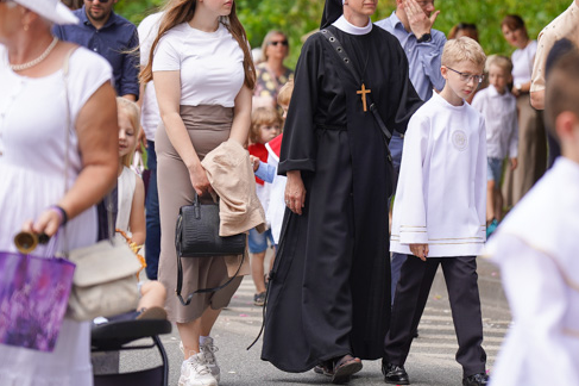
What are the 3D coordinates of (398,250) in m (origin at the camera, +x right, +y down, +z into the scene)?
(0.59, 0.31, 14.22)

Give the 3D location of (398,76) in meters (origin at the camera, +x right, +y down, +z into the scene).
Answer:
(0.61, -0.65, 14.77)

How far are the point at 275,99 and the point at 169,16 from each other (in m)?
9.72

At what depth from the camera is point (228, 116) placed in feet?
46.8

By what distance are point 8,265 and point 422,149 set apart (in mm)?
6601

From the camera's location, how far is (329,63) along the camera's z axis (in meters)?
14.3

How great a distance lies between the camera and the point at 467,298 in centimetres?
1395

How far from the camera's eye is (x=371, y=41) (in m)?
14.7

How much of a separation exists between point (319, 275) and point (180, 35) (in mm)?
1497

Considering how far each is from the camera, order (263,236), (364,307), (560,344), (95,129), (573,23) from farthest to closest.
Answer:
(263,236) → (364,307) → (573,23) → (95,129) → (560,344)

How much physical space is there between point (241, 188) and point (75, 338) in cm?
560

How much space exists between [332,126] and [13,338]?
6898 millimetres

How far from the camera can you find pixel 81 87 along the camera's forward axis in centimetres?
802

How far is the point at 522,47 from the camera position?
2856 cm

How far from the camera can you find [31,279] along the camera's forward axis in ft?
25.2

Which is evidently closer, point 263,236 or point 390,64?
point 390,64

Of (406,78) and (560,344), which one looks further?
(406,78)

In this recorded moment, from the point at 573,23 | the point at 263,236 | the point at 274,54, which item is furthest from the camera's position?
the point at 274,54

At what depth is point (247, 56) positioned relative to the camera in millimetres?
14332

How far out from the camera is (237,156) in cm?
1379

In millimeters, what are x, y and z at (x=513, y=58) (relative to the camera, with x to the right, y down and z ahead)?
(2411, -1443, 28506)

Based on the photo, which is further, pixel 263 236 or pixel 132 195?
pixel 263 236

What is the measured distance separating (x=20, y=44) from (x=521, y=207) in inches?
91.1
